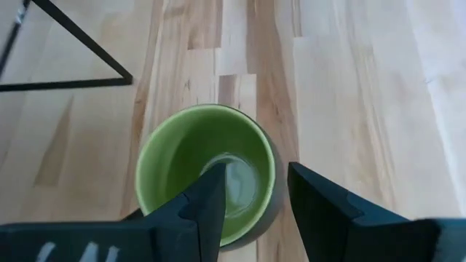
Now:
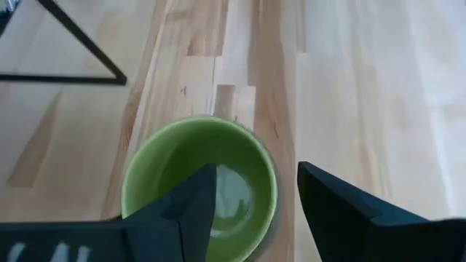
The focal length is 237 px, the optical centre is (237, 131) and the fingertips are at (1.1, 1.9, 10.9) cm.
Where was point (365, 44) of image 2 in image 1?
[360, 21]
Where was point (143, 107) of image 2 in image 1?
[151, 103]
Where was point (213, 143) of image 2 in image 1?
[219, 130]
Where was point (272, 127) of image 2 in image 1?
[275, 111]
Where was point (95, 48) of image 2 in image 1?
[101, 51]
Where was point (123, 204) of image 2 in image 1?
[140, 200]
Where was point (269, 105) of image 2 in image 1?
[270, 91]
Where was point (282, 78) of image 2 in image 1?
[281, 64]
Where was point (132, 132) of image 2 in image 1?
[143, 129]
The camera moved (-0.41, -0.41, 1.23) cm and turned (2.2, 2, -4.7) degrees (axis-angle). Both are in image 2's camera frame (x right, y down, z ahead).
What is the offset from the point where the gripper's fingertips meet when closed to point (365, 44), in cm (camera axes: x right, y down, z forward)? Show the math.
Match in image 1: (360, 21)
Lens distortion: small
Without the rotation = (360, 21) rotated by (-2.2, -2, 4.7) degrees = (356, 43)
Parallax in x = 356 - 365 = -9 px, too small to triangulate
Estimated depth ≈ 28.7 cm
Right of the camera ≈ 15.6 cm
Down from the camera ≈ -10.8 cm
From the fingertips = (right, down, depth) - fingertips = (15.6, -10.8, 28.7) - (1.1, 1.9, 10.9) = (14.5, -12.7, 17.8) cm
Is that point where the fingertips would close? no
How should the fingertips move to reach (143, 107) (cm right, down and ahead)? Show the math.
Match in image 1: (151, 103)
Lens distortion: small
Without the rotation = (151, 103) rotated by (-2.2, -2, 4.7) degrees = (144, 105)
Parallax in y = 105 - 107 = -2 px, too small to triangulate
Estimated depth ≈ 27.3 cm
Right of the camera = (x - centre x) · depth / focal length = (143 - 237) · 27.3 / 237 = -10.8 cm
Down from the camera = (y - centre y) · depth / focal length = (107 - 131) · 27.3 / 237 = -2.8 cm
From the fingertips = (right, down, depth) - fingertips = (-10.8, -2.8, 27.3) - (1.1, 1.9, 10.9) = (-11.9, -4.7, 16.4) cm
Is that point where the fingertips would close? no
